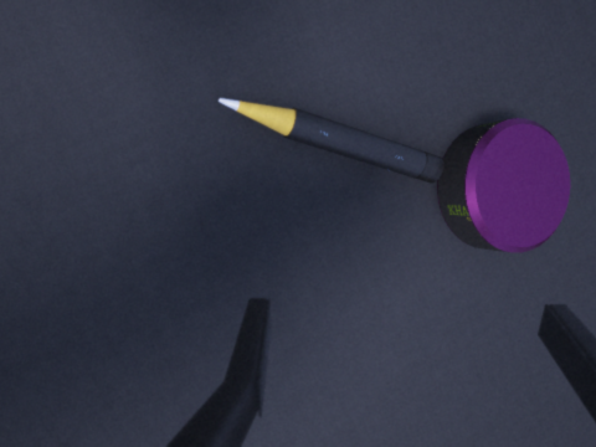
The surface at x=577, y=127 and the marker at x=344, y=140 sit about 20.5 centimeters from each other.
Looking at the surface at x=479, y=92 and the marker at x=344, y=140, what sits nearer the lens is the marker at x=344, y=140.
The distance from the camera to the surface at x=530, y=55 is 36.2 centimeters.
